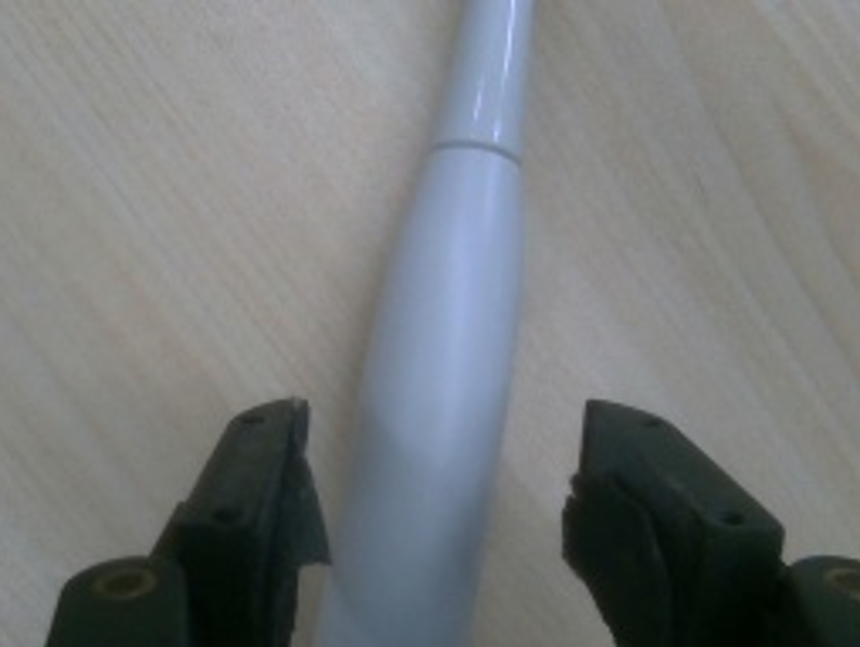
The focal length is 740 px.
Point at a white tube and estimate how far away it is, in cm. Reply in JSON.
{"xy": [394, 628], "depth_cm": 11.6}
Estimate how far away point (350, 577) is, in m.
0.118
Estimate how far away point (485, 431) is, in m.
0.121
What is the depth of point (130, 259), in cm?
13.1
